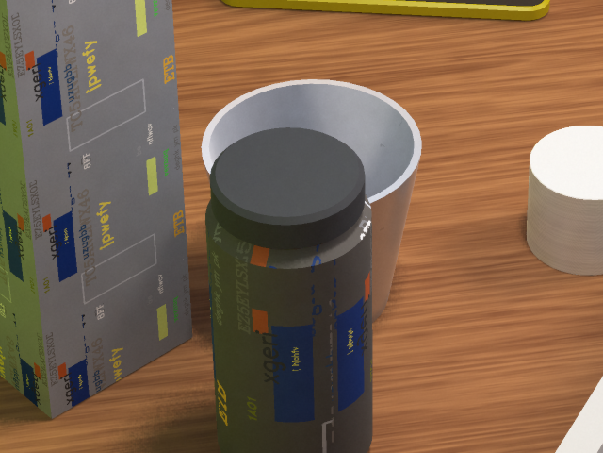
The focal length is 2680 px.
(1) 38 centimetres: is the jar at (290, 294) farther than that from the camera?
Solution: yes
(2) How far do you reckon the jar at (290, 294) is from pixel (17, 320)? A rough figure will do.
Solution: 14 centimetres or so.
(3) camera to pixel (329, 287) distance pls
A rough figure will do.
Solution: About 96 centimetres.
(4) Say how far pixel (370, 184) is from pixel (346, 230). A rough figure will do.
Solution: Roughly 16 centimetres.
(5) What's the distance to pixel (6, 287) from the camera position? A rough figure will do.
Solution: Around 103 centimetres.
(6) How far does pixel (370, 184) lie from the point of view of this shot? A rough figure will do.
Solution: That's 110 centimetres.
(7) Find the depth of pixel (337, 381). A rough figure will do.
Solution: I'd estimate 99 centimetres.
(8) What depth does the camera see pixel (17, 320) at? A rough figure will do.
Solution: 104 centimetres from the camera.
